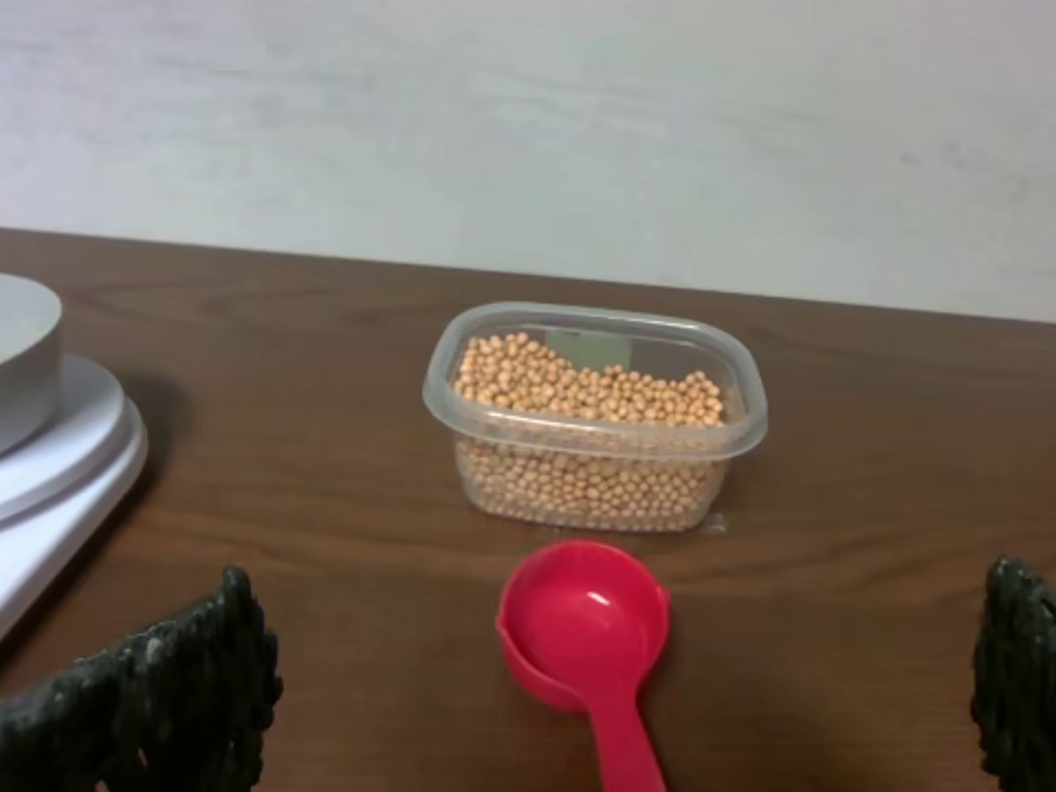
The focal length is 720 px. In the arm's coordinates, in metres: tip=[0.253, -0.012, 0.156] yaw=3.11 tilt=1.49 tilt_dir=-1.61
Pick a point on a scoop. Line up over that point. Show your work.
Scoop: at (586, 628)
Going straight down, the gripper lands: below the image
Gap right in the image ≈ 0.002 m
Gap up in the image ≈ 0.139 m
Image right, in the arm's axes = (cos(yaw), sin(yaw)) = (cos(3.11), sin(3.11)) = (-1.000, 0.032)
Image up, in the arm's axes = (-sin(yaw), cos(yaw)) = (-0.032, -1.000)
Move = gap right × image right + gap up × image up = 0.002 × (-1.000, 0.032) + 0.139 × (-0.032, -1.000) = (-0.006, -0.139) m
Goal = tip + move = (0.253, -0.012) + (-0.006, -0.139) = (0.247, -0.151) m
Distance to move = √((-0.006)² + (-0.139)²) = 0.139 m
Lined up before the move (within 0.02 m)? 0.139 ≥ 0.02, so no
